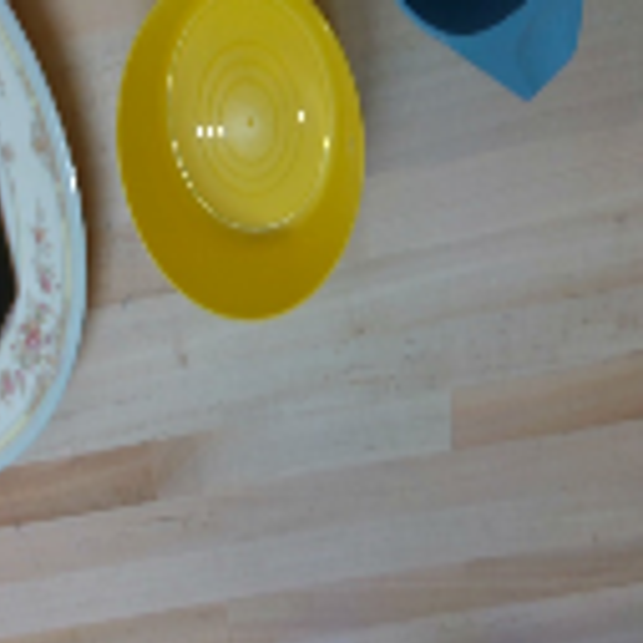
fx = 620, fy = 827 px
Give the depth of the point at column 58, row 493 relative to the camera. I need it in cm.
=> about 41.8 cm
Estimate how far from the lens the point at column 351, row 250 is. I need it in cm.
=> about 35.6 cm
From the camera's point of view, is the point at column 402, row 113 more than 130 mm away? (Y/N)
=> Y
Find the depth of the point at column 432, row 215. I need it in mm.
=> about 348 mm
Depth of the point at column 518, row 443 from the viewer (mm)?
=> about 405 mm
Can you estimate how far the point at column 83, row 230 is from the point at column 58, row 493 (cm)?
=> about 15.1 cm
